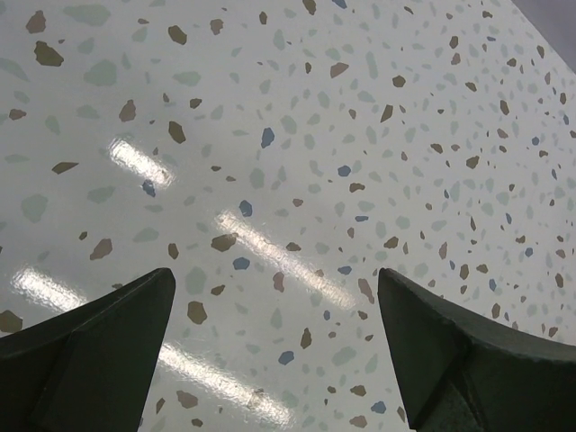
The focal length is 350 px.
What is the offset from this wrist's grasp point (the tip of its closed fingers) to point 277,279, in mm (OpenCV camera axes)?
(-7, 33, 188)

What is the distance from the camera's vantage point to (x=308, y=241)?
1.150ft

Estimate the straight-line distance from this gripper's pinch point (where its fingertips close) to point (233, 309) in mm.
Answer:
186

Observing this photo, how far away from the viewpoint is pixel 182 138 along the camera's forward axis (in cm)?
31.4

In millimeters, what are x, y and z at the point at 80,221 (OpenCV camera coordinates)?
(-172, 2, 280)

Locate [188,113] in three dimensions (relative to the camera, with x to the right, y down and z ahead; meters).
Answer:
(-0.096, -0.095, 0.318)

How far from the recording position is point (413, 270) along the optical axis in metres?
0.394

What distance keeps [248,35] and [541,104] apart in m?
0.429

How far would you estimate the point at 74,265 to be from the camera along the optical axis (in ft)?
0.905

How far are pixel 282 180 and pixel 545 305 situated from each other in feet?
1.326

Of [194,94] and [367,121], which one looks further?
[367,121]

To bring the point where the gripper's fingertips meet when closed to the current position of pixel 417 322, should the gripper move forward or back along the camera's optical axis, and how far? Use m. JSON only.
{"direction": "back", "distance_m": 0.044}

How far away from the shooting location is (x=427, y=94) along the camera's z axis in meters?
0.423

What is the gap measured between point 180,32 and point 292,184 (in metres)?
0.175

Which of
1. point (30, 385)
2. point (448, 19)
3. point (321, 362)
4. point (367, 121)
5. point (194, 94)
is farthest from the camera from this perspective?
point (448, 19)

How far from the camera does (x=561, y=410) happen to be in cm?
5.4

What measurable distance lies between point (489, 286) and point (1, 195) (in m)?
0.506

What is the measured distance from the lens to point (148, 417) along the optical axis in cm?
28.6

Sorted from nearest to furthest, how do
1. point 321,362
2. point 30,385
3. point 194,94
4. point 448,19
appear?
point 30,385, point 194,94, point 321,362, point 448,19

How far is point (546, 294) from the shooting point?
1.547 ft

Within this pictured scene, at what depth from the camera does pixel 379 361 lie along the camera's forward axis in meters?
0.369

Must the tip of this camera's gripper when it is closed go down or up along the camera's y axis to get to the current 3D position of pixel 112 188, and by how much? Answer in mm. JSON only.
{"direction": "up", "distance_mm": 50}

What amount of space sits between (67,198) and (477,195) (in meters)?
0.443

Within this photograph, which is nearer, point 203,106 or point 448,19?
point 203,106

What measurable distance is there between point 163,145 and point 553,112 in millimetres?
540

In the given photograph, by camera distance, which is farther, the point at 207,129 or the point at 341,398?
the point at 341,398

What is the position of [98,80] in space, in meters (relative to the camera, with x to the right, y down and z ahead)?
(-0.165, -0.117, 0.293)
